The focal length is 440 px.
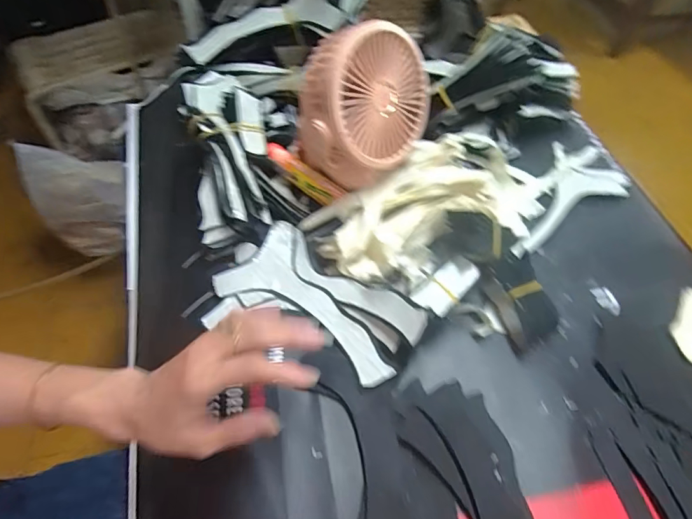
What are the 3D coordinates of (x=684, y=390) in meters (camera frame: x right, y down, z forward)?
(0.288, 0.112, 0.370)

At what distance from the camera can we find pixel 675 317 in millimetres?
402

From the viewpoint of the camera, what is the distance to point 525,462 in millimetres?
337

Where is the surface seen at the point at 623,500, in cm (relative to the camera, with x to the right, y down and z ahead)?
(20.5, 17.8, 32.2)

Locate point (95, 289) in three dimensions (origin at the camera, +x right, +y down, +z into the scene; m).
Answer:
(-0.653, 0.077, 1.136)

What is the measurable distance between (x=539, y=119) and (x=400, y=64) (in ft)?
0.695

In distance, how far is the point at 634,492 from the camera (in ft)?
1.066

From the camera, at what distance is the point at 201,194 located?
44.5 cm

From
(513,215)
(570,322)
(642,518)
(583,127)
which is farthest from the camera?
(583,127)

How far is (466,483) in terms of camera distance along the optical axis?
0.323m

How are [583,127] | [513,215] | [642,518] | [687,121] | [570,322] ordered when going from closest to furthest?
1. [642,518]
2. [570,322]
3. [513,215]
4. [583,127]
5. [687,121]

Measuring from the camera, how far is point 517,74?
1.556 ft

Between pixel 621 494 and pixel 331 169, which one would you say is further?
pixel 331 169

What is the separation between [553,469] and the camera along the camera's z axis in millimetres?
334

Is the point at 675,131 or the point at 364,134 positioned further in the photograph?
the point at 675,131

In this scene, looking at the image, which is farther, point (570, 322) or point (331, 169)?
point (331, 169)

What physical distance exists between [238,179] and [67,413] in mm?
242

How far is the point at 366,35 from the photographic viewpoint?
0.374 m

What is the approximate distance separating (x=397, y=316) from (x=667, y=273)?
0.302 m

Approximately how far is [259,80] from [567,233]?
39.0 cm

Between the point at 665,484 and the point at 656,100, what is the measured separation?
1.890 meters

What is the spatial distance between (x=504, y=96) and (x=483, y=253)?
200mm

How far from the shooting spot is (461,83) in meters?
0.490
